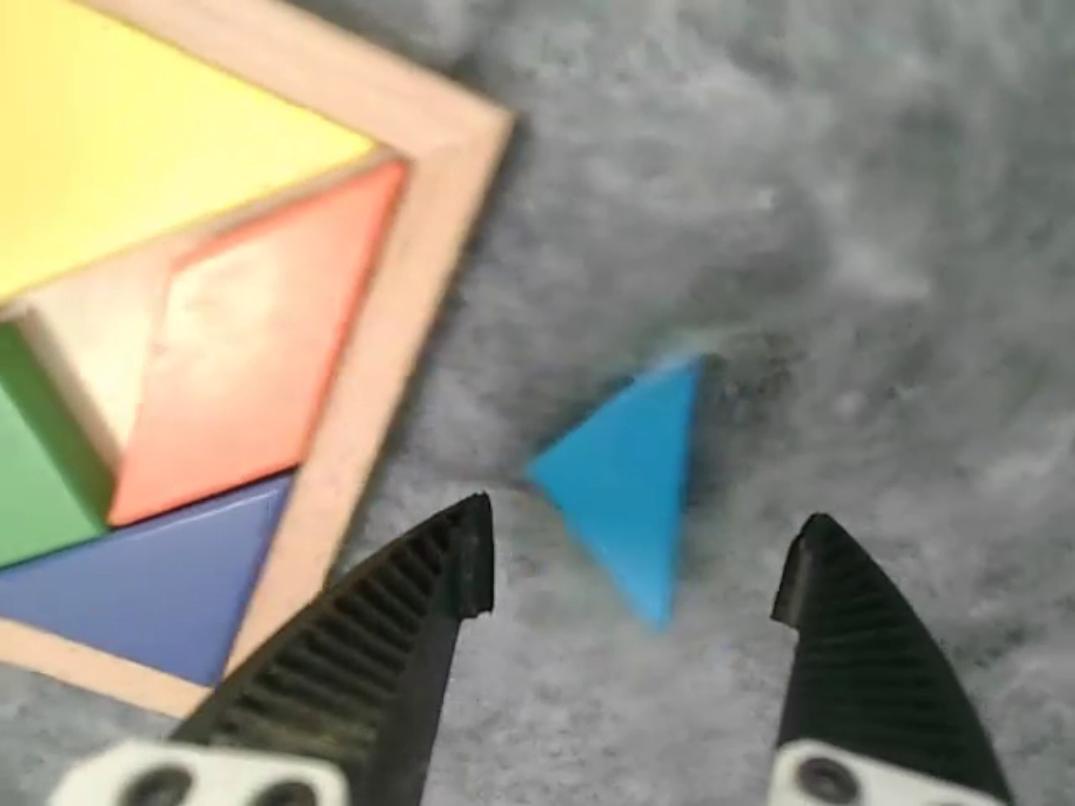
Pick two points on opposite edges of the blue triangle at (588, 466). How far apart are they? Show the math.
True span ~ 2.4 cm
Opposite edges: (532, 458), (685, 481)
Span in pixels = sqrt((685 - 532)**2 + (481 - 458)**2) = 155 px
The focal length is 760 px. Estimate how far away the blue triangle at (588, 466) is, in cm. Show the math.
Distance from the camera = focal length * true span / span in pixels = 760 * 2.4 / 155 = 11.8 cm
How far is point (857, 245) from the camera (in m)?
0.114
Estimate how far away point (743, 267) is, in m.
0.115
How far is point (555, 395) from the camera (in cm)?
12.4
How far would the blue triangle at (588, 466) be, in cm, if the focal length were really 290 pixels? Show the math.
Distance from the camera = focal length * true span / span in pixels = 290 * 2.4 / 155 = 4.5 cm
